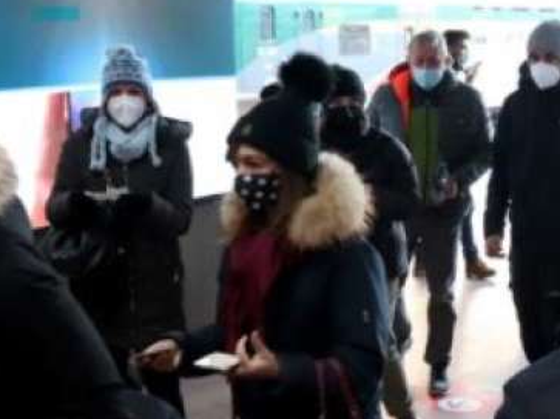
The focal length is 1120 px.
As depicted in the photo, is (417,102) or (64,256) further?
(417,102)

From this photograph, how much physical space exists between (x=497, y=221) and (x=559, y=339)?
12.5ft

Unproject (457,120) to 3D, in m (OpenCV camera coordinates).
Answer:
(0.89, -0.45, 5.62)

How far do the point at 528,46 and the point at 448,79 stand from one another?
0.88 metres

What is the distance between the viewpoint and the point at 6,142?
16.3 feet

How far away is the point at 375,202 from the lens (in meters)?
4.22

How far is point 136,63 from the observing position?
4088mm

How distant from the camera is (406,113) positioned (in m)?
5.67

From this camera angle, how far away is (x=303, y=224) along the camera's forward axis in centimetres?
233

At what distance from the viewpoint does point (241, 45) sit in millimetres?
11342

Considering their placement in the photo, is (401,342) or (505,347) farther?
(505,347)

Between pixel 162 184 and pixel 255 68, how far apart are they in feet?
25.0

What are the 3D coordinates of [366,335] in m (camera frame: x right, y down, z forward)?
(0.18, 0.26, 2.34)

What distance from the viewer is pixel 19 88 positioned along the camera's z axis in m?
5.00

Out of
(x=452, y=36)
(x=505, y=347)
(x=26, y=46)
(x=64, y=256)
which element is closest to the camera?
(x=64, y=256)

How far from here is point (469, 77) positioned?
365 inches

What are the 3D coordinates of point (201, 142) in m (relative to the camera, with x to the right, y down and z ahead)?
(-0.40, -0.34, 5.93)

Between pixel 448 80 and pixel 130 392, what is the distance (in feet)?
13.2

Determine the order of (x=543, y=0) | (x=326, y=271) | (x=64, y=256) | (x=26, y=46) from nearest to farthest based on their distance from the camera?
(x=326, y=271) < (x=64, y=256) < (x=26, y=46) < (x=543, y=0)

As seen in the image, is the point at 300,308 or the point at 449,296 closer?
the point at 300,308

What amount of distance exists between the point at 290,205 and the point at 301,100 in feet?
0.76

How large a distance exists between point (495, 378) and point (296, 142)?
11.2ft

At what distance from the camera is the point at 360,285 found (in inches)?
93.0
